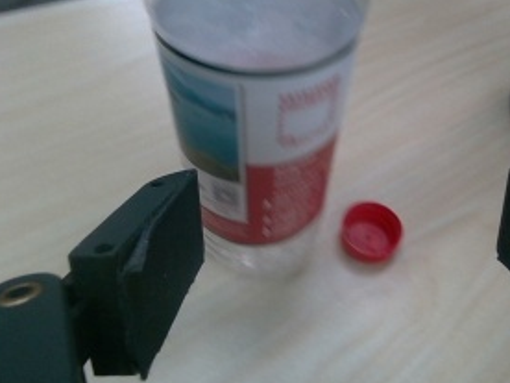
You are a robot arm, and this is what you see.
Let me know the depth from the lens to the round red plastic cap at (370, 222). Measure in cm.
~22.3 centimeters
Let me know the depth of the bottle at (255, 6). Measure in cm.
~10.2 centimeters
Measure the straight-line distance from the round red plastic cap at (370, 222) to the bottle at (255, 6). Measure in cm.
~14.8 centimeters
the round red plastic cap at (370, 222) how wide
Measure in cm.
~3.2 centimeters
